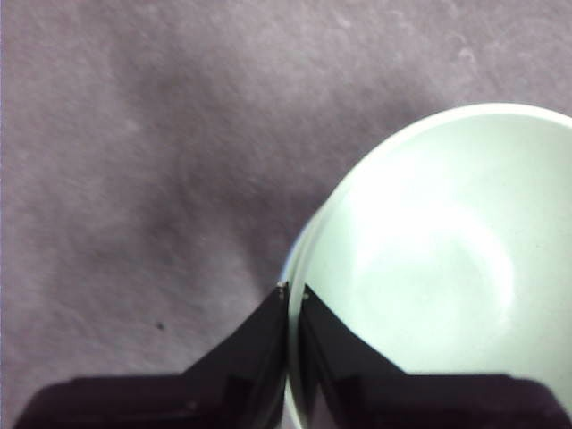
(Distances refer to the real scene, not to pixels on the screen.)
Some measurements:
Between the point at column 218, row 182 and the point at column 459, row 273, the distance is 5.1 inches.
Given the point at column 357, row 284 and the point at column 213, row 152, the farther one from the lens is the point at column 213, row 152.
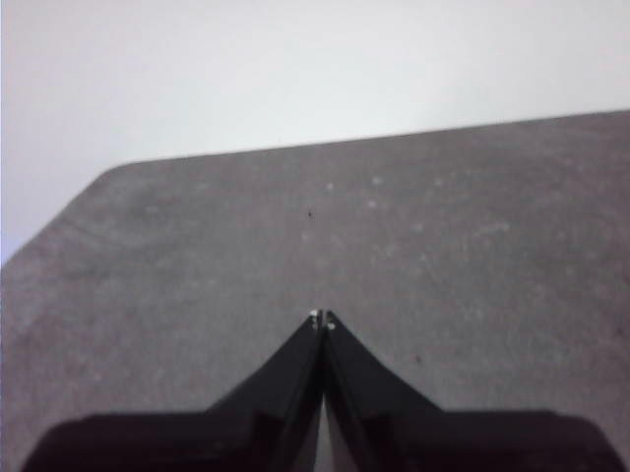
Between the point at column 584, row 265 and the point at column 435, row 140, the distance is 15.2 inches.
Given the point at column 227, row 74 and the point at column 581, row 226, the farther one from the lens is the point at column 227, row 74.
